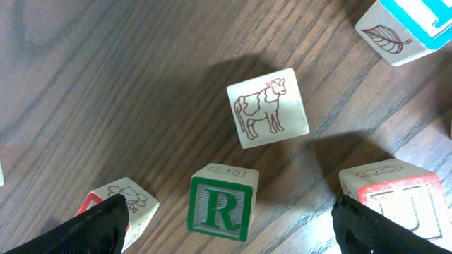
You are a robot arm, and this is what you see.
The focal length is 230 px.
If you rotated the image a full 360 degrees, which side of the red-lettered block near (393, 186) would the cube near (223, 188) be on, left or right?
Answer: Left
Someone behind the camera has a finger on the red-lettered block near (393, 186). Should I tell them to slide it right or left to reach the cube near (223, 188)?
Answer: Left
